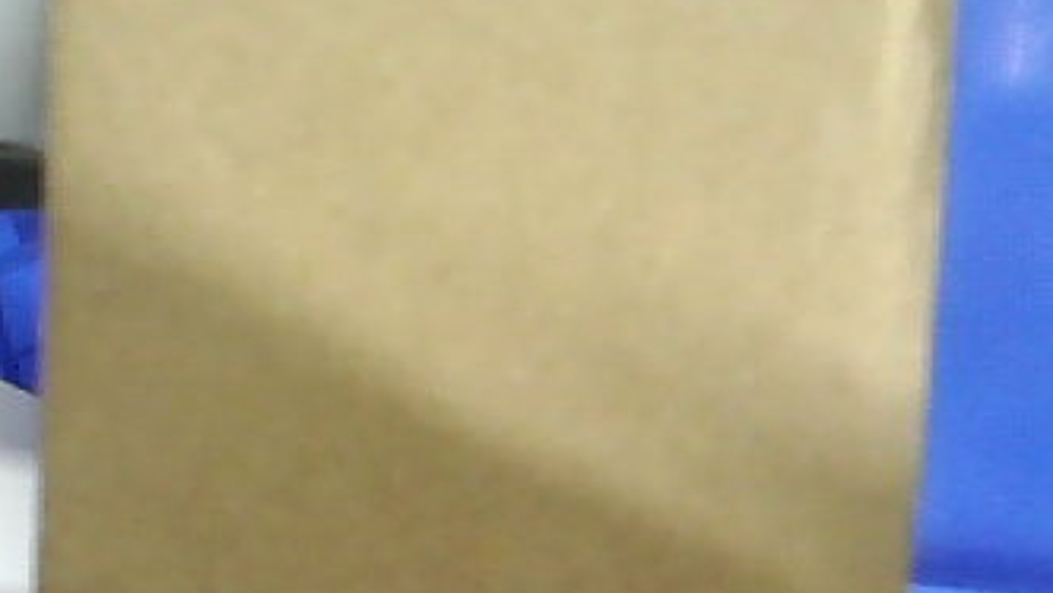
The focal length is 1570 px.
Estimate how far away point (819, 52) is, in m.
0.080
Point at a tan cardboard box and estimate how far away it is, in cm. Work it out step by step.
Pixel: (486, 420)
Edges: (53, 375), (925, 397)
Span in the image = sqrt((925 - 53)**2 + (397 - 375)**2) = 872 px
Actual span ~ 4.6 cm
Distance = focal length * actual span / span in the image = 1570 * 4.6 / 872 = 8.3 cm
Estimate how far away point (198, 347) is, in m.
0.085
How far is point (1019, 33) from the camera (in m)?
0.275
